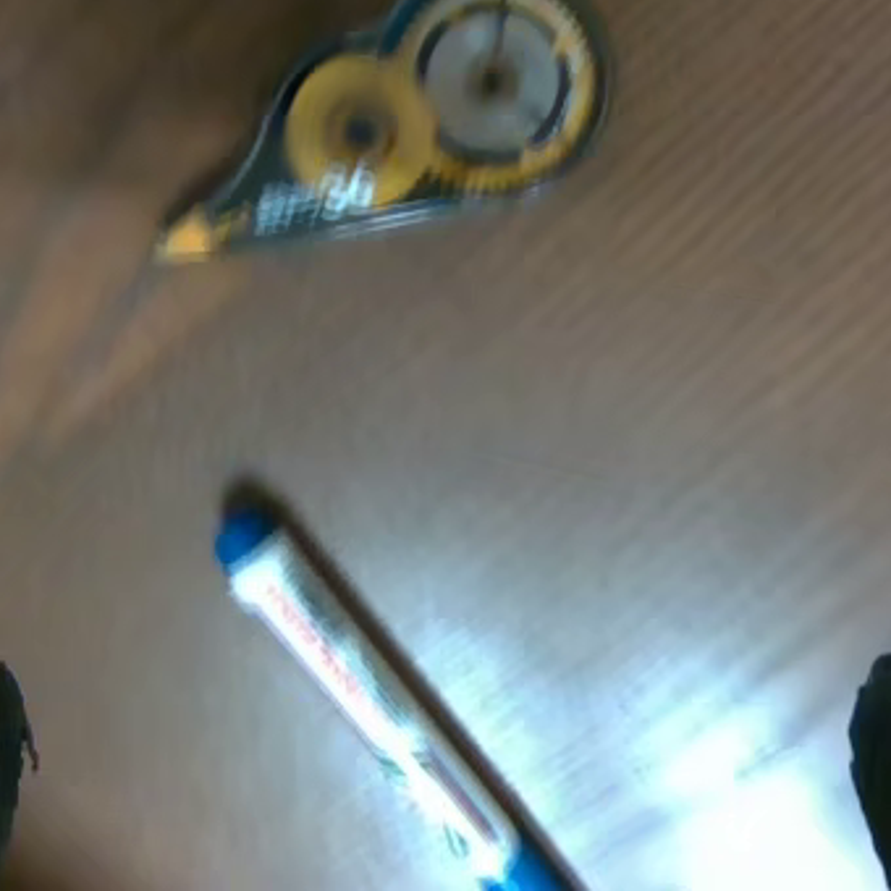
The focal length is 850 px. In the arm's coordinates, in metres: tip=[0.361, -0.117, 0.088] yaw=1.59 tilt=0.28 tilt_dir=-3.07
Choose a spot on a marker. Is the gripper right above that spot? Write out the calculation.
Marker: pixel (336, 643)
Spot straight below the gripper: (440, 503)
Offset right in the image ≈ -0.023 m
Offset up in the image ≈ -0.030 m
Image right, in the arm's axes = (cos(yaw), sin(yaw)) = (cos(1.59), sin(1.59)) = (-0.019, 1.000)
Image up, in the arm's axes = (-sin(yaw), cos(yaw)) = (-1.000, -0.019)
Move = offset right * image right + offset up * image up = -0.023 * (-0.019, 1.000) + (-0.030) * (-1.000, -0.019) = (0.030, -0.022) m
Goal = tip + move = (0.361, -0.117) + (0.030, -0.022) = (0.391, -0.139) m
Length of the move = sqrt(0.030^2 + (-0.022)^2) = 0.037 m
Lined up (within 0.02 m)? 0.037 >= 0.02, so no
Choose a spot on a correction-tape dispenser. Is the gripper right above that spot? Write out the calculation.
Correction-tape dispenser: pixel (389, 119)
Spot straight below the gripper: (440, 503)
Offset right in the image ≈ -0.010 m
Offset up in the image ≈ 0.080 m
Image right, in the arm's axes = (cos(yaw), sin(yaw)) = (cos(1.59), sin(1.59)) = (-0.019, 1.000)
Image up, in the arm's axes = (-sin(yaw), cos(yaw)) = (-1.000, -0.019)
Move = offset right * image right + offset up * image up = -0.010 * (-0.019, 1.000) + 0.080 * (-1.000, -0.019) = (-0.080, -0.012) m
Goal = tip + move = (0.361, -0.117) + (-0.080, -0.012) = (0.281, -0.129) m
Length of the move = sqrt((-0.080)^2 + (-0.012)^2) = 0.081 m
Lined up (within 0.02 m)? 0.081 >= 0.02, so no
